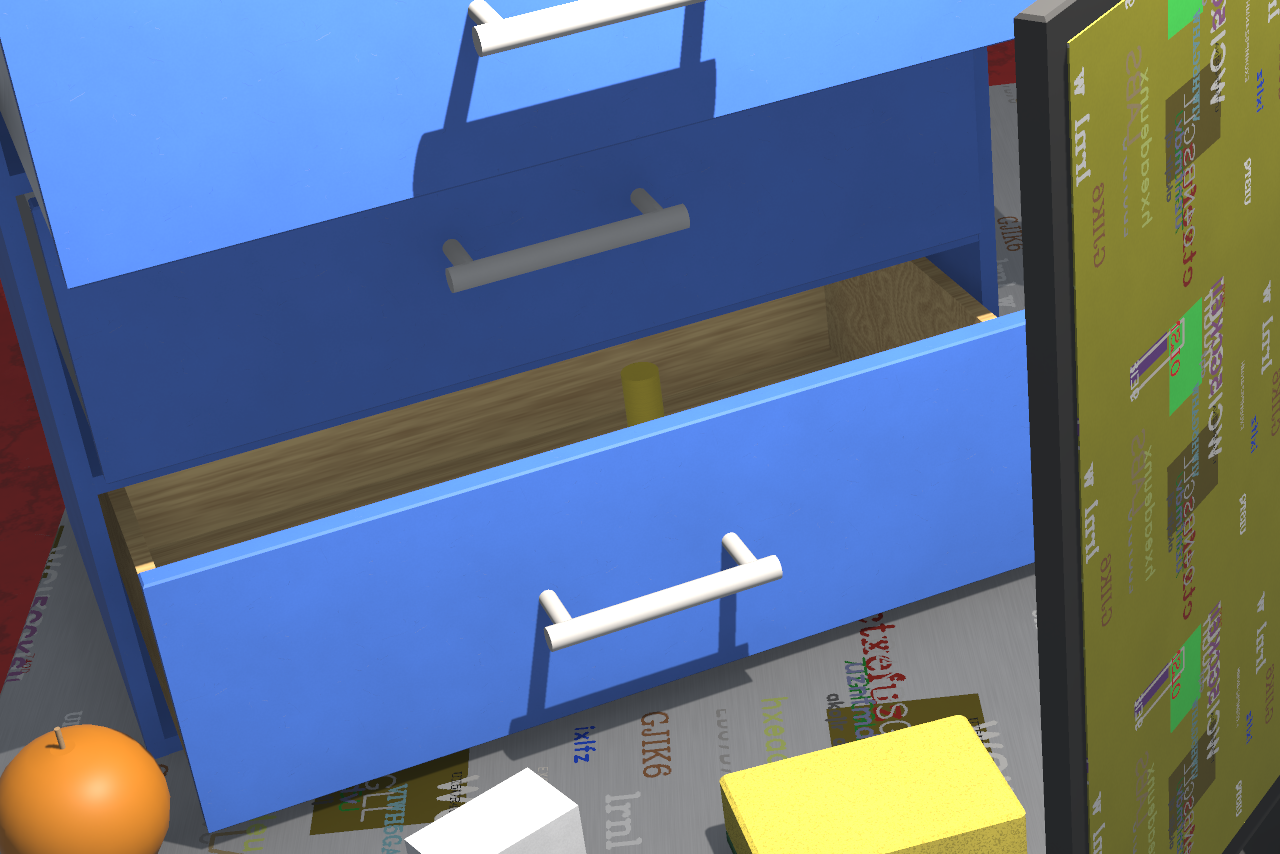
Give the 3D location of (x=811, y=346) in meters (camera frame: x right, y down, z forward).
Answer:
(0.095, -0.045, 1.329)

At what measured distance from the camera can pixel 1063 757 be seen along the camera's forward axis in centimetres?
61.8

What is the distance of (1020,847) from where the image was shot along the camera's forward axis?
955 millimetres

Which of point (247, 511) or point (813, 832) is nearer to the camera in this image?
point (813, 832)

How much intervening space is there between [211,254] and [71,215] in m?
0.15

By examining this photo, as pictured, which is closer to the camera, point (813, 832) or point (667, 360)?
point (813, 832)

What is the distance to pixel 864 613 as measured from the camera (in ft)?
3.65

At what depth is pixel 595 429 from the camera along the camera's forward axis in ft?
4.22

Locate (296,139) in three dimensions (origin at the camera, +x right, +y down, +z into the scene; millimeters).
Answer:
(-124, -104, 859)

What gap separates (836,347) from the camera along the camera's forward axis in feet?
4.34

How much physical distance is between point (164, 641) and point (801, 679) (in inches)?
11.57

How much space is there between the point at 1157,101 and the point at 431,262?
0.50 m

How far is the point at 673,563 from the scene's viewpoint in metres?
1.06

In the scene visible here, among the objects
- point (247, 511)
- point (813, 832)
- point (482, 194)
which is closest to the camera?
point (813, 832)

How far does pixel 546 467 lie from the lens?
101.2cm

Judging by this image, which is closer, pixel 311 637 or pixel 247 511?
pixel 311 637

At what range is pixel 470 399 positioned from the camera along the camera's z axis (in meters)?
1.26

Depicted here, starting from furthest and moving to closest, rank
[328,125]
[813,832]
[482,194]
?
1. [482,194]
2. [813,832]
3. [328,125]

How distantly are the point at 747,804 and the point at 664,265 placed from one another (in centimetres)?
24.8

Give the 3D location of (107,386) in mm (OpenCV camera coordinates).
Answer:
(-222, -17, 996)

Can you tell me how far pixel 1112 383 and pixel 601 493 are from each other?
18.28 inches

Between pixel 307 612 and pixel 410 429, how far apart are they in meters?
0.27

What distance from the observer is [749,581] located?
103.3 centimetres
